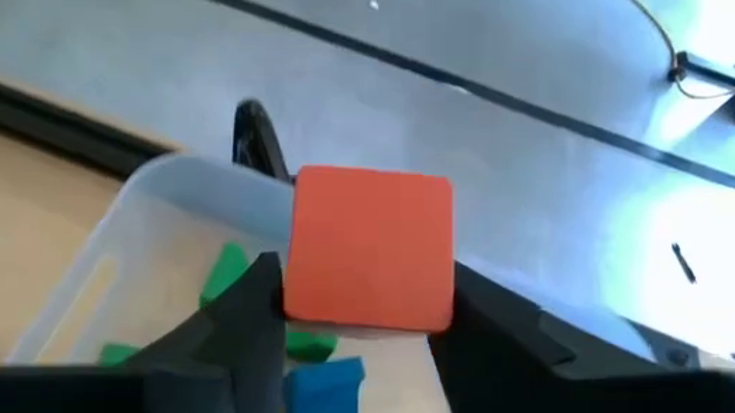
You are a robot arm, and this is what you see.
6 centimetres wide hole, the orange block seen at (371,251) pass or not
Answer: yes
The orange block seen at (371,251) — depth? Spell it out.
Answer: nine centimetres
